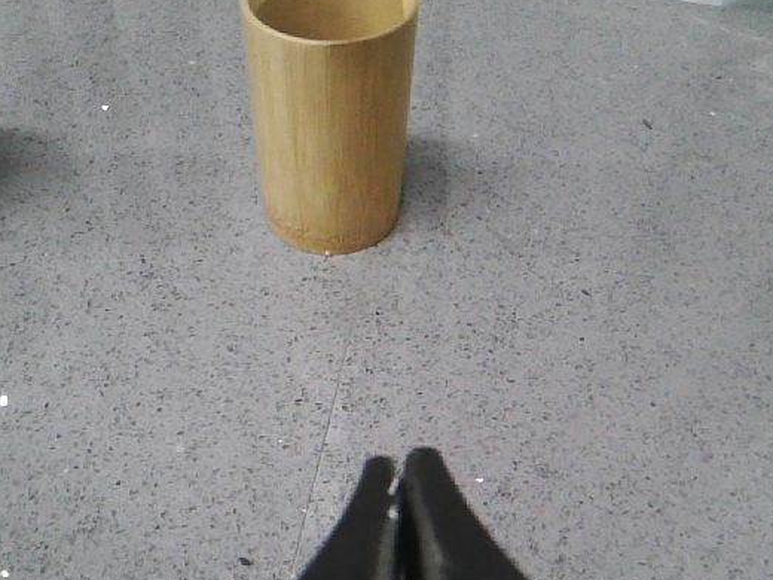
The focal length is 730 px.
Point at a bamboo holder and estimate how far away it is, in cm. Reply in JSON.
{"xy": [338, 91], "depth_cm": 32.5}
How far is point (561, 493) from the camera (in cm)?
32.6
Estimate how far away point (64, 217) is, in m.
0.411
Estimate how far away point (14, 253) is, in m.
0.391
